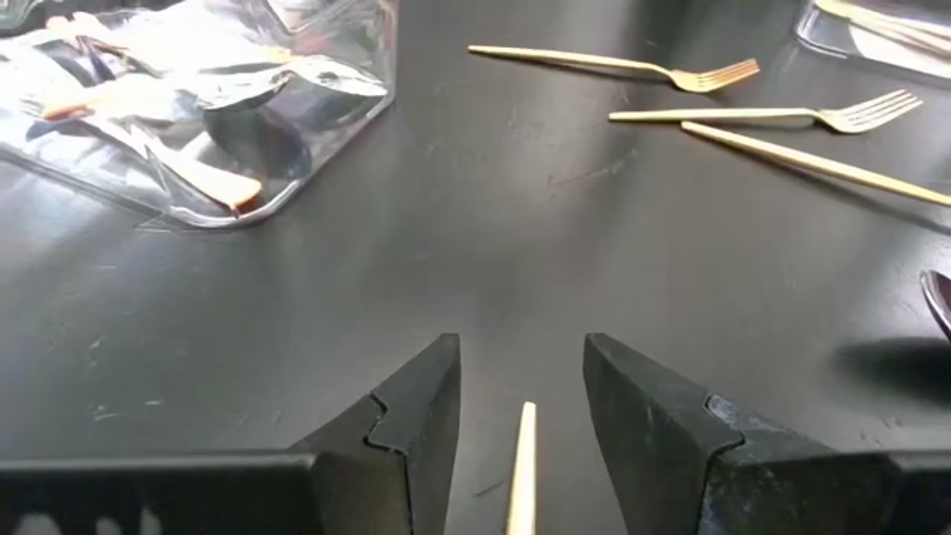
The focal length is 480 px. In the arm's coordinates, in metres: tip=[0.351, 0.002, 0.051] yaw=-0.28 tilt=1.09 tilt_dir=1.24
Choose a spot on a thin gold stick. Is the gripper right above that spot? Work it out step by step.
Thin gold stick: pixel (522, 468)
Spot straight below the gripper: (499, 449)
Error right in the picture ≈ 0.007 m
Error up in the picture ≈ -0.005 m
Picture right, in the arm's axes = (cos(yaw), sin(yaw)) = (cos(-0.28), sin(-0.28)) = (0.961, -0.276)
Picture up, in the arm's axes = (-sin(yaw), cos(yaw)) = (0.276, 0.961)
Move = error right × picture right + error up × picture up = 0.007 × (0.961, -0.276) + (-0.005) × (0.276, 0.961) = (0.005, -0.007) m
Target = tip + move = (0.351, 0.002) + (0.005, -0.007) = (0.356, -0.005) m
Distance to move = √(0.005² + (-0.007)²) = 0.009 m
Lined up (within 0.02 m)? 0.009 < 0.02, so yes
